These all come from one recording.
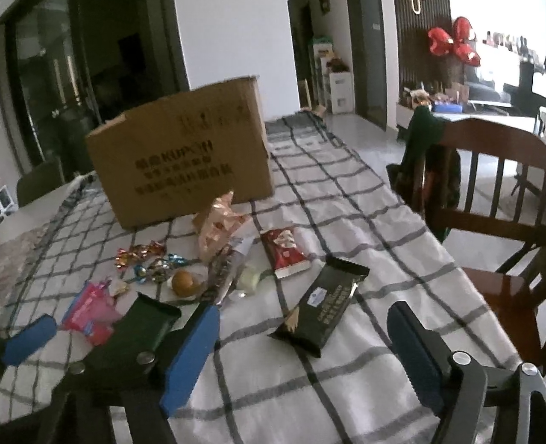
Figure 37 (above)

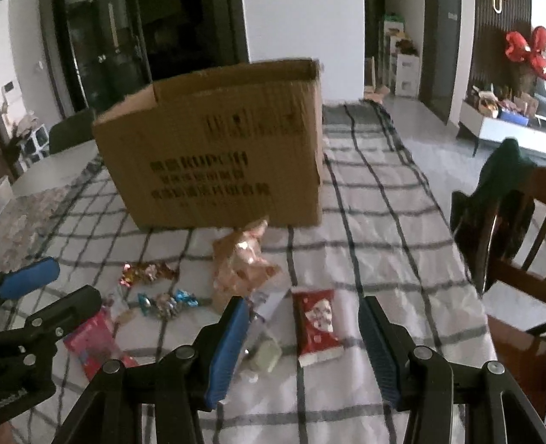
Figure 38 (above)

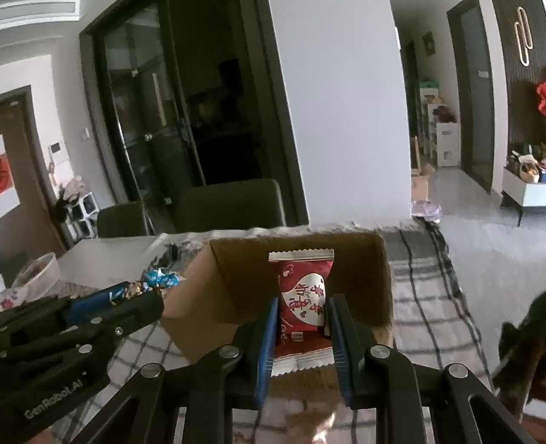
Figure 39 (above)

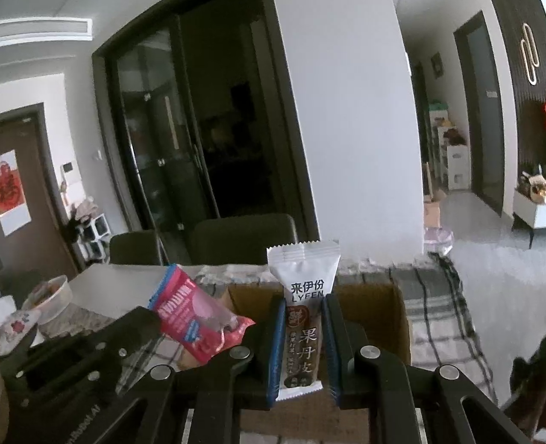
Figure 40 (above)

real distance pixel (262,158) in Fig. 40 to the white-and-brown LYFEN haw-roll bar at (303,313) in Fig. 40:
157.9 centimeters
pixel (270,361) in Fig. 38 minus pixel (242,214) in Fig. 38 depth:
-10.4 centimeters
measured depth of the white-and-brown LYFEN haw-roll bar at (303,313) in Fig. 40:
11.6 centimeters
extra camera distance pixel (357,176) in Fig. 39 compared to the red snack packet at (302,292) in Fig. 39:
122.3 centimeters
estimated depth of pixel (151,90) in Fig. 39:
153.6 centimeters
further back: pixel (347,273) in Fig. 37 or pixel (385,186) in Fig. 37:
Pixel (385,186) in Fig. 37
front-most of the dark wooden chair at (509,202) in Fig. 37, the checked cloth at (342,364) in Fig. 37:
The checked cloth
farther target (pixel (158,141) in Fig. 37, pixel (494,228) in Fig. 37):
Pixel (494,228) in Fig. 37
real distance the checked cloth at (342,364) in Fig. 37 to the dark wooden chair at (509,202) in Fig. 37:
200.1 centimeters
